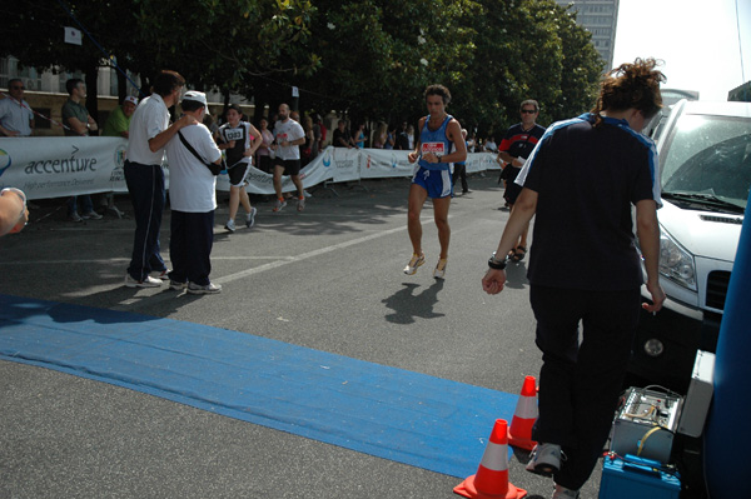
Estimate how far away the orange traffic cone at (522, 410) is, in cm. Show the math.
Endpoints: (527, 375), (520, 449)
Actual span ≈ 39.3 cm
Apparent span = √((527 − 520)² + (449 − 375)²) = 74 px
Focal length ≈ 760 px
Depth = focal length × actual span / apparent span = 760 × 39.3 / 74 = 403.6 cm
